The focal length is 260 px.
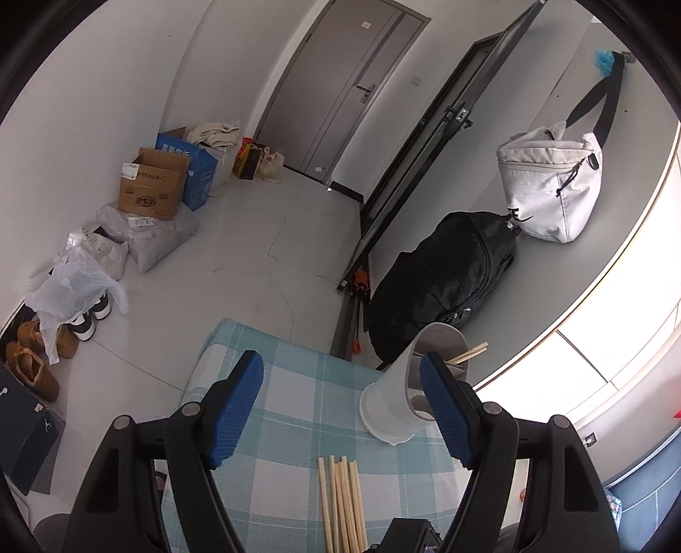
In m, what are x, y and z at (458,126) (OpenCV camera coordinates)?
(0.436, -0.605, 0.759)

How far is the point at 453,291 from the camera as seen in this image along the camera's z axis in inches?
20.64

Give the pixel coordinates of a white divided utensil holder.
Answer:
(409, 387)

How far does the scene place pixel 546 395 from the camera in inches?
22.34

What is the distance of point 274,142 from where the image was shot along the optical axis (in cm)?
214.8

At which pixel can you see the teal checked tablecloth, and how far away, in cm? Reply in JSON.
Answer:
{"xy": [281, 430], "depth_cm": 30.4}

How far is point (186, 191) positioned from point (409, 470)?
128.4 cm

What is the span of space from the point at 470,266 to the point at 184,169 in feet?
3.42

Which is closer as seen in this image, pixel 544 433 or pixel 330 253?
pixel 544 433

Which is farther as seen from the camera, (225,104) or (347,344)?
(225,104)

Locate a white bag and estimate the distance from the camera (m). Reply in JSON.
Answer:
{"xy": [553, 187], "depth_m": 0.327}

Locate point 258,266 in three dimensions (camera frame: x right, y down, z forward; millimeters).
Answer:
(-368, -109, 1141)

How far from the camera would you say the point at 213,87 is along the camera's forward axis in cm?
102.8

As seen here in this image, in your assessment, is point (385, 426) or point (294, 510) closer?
point (294, 510)

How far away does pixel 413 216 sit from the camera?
1.19 meters

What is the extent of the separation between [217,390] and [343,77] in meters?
2.50

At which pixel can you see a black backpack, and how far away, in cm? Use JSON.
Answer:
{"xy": [443, 281], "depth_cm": 54.2}

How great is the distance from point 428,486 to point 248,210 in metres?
1.51

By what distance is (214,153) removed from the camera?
3.606 feet

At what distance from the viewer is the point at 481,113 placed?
857 millimetres

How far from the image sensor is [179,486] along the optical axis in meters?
0.04
